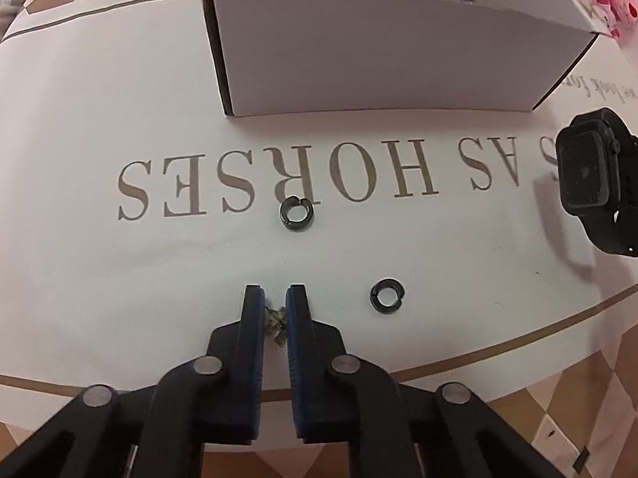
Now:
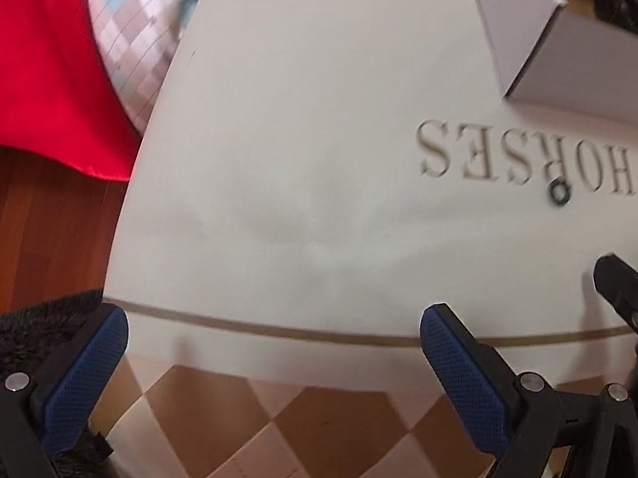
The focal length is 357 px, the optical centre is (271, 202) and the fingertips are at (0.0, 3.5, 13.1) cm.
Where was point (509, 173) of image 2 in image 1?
[224, 203]
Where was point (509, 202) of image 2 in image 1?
[222, 236]
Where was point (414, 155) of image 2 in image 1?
[114, 202]
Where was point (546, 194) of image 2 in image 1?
[277, 217]
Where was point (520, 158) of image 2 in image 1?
[240, 183]
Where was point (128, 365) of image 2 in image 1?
out of view
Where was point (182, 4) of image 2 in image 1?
out of view
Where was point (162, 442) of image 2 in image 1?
out of view
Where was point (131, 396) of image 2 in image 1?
out of view
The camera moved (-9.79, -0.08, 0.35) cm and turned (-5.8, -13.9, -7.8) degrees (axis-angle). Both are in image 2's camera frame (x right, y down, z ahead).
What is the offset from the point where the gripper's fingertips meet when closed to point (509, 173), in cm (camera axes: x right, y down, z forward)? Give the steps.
Match in image 1: (224, 203)
Lens distortion: too large to triangulate
Depth by eye ~ 14.4 cm
Right of the camera ~ 11.5 cm
Down from the camera ~ -1.4 cm
Offset = (right, down, depth) - fingertips = (11.5, -1.4, 14.4) - (0.0, 3.5, 13.1) = (11.5, -4.9, 1.3) cm
Would closing now pinch that exact spot? no
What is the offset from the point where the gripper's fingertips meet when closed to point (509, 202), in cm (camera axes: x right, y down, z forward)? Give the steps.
Match in image 1: (222, 236)
Lens distortion: too large to triangulate
Depth by eye ~ 14.1 cm
Right of the camera ~ 11.1 cm
Down from the camera ~ 0.0 cm
Offset = (right, down, depth) - fingertips = (11.1, 0.0, 14.1) - (0.0, 3.5, 13.1) = (11.1, -3.5, 1.0) cm
Would closing now pinch that exact spot? no
